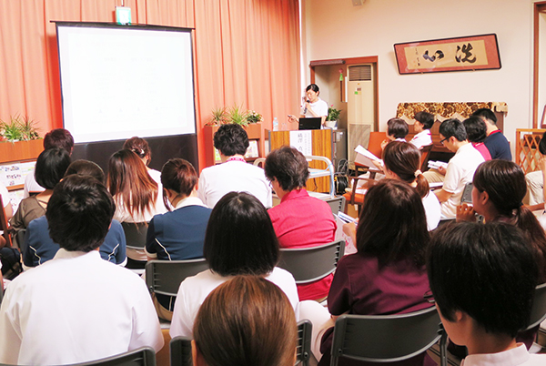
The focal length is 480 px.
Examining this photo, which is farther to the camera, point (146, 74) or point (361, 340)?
point (146, 74)

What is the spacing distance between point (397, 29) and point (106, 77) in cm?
413

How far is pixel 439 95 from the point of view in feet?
21.9

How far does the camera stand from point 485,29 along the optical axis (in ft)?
20.0

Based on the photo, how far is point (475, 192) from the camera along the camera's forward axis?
2078mm

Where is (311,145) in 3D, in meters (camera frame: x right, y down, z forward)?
(0.50, -0.49, 6.19)

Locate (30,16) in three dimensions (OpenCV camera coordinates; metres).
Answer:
(-2.62, -1.80, 5.21)

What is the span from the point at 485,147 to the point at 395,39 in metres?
3.42

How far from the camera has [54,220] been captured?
1479 mm

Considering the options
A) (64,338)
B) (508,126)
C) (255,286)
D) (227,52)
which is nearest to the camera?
(255,286)

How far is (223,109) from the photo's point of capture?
7.12 m

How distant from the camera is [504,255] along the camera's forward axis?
841 mm

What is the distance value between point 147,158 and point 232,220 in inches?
94.7

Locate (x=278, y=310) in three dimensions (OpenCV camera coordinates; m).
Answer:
(0.01, 0.21, 0.79)

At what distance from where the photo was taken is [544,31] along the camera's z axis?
5773mm

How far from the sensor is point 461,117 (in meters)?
6.41

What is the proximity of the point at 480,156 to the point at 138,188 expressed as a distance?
2466 mm

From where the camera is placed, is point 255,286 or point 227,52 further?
point 227,52

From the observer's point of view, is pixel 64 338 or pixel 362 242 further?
pixel 362 242

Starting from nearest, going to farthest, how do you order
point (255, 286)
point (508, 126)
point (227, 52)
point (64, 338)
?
point (255, 286) < point (64, 338) < point (508, 126) < point (227, 52)

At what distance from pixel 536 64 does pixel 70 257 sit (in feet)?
19.6

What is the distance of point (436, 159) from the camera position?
6.79 m

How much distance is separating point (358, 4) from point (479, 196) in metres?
6.08
